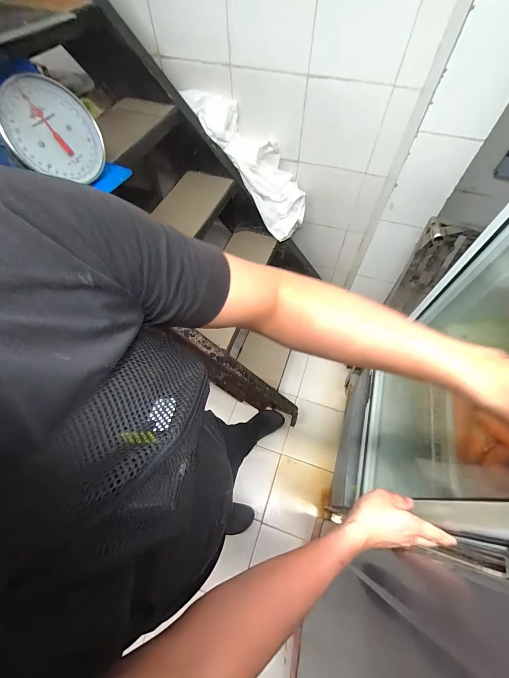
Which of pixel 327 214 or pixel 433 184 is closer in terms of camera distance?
pixel 433 184

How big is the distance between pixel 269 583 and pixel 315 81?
59.97 inches

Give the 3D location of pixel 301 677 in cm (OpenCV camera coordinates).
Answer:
(13.5, 96.6, 81.3)

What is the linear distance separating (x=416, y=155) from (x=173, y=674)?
4.057 feet

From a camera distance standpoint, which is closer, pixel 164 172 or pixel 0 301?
pixel 0 301

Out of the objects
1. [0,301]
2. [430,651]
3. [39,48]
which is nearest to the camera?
[0,301]

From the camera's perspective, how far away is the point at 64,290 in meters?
0.190

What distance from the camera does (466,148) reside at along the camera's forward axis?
82.7cm

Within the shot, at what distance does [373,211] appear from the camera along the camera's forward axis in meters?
1.422

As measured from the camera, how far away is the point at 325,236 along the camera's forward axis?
160.5 centimetres

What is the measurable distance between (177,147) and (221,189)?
0.834 ft

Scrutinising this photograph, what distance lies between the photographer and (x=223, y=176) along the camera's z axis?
1370 mm

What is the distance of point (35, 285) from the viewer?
0.181 m

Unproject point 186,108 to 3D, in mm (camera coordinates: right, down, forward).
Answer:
(-270, -911, 1125)

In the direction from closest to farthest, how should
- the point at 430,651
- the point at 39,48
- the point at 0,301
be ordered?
the point at 0,301
the point at 430,651
the point at 39,48

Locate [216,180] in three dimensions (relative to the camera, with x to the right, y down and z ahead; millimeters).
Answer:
(-185, -766, 1381)

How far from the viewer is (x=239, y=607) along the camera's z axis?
1.089 feet

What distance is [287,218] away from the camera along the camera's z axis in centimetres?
144.6

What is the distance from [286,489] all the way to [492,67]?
1572 mm

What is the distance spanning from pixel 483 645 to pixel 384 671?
267 mm

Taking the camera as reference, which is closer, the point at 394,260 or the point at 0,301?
the point at 0,301

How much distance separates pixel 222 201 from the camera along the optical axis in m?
1.413

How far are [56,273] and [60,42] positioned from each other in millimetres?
1600
